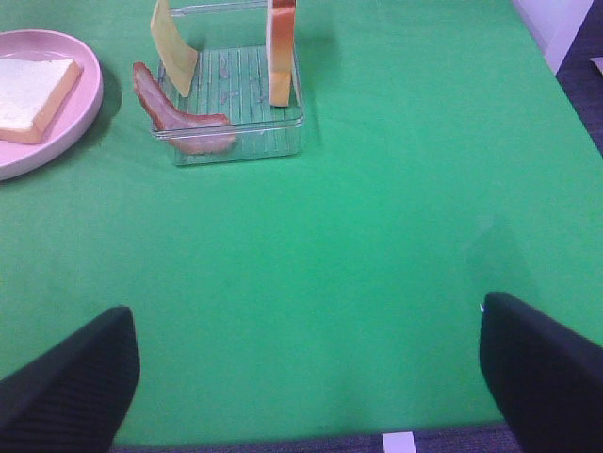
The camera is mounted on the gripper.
Distance of the bread slice at x=277, y=93 from the gripper fingertips? Answer: 37.4 centimeters
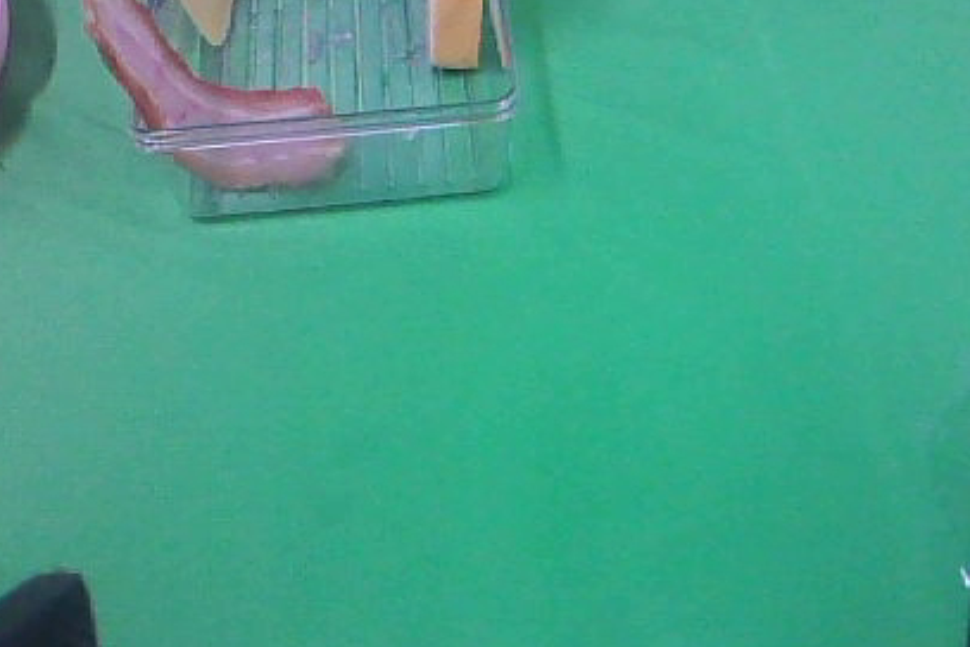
Distance of the bacon strip at x=169, y=96 from the gripper fingertips? Answer: 34.0 centimeters
